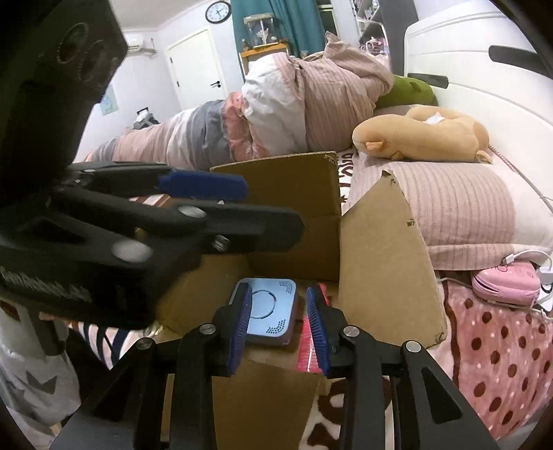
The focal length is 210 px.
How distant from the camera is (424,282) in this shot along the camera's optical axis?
80mm

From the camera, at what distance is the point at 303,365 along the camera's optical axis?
179 mm

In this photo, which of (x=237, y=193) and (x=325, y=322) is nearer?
(x=325, y=322)

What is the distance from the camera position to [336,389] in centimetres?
16.6

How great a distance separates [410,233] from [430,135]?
1.115ft

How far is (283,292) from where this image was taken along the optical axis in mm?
246

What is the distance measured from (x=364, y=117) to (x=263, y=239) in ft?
1.897

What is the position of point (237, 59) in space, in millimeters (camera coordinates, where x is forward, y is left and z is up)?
(2242, 573, 2552)

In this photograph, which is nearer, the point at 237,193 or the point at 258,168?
the point at 237,193

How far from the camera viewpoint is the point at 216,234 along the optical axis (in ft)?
0.217

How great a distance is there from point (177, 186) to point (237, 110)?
564 mm

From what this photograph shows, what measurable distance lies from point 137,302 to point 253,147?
2.125ft

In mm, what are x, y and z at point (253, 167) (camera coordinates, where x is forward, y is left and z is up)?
(196, 22, 65)

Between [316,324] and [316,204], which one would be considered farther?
[316,204]

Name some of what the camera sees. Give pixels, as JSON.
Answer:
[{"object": "bottle", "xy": [311, 346]}]

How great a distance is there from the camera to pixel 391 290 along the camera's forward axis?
97 mm

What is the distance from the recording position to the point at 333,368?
6.1 cm

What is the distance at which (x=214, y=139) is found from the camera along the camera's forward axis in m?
0.607
